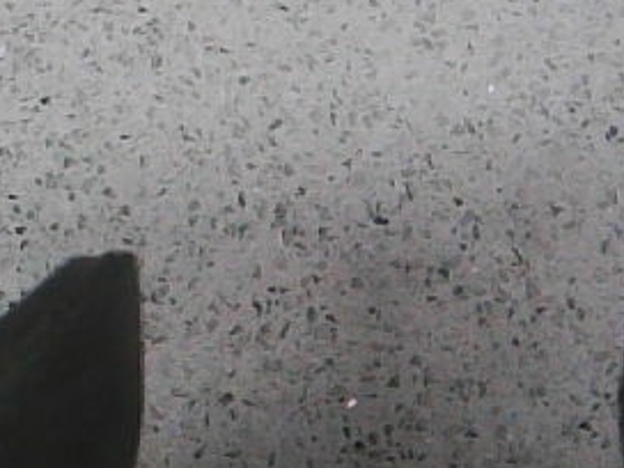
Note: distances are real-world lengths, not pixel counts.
Straight-line distance, pixel (377, 278) to pixel (175, 414): 0.051 meters.
Taking depth into account, pixel (443, 381) and pixel (221, 356) are 0.048 meters apart.
Looking through the camera, pixel (443, 381) is about 0.246 meters away.
The vector from pixel (196, 384) to pixel (574, 446) has a length of 0.081 meters.
The distance between the camera and pixel (359, 386) comes out to 0.248 meters.
The distance between the camera and pixel (175, 414) comes out to 0.249 meters.
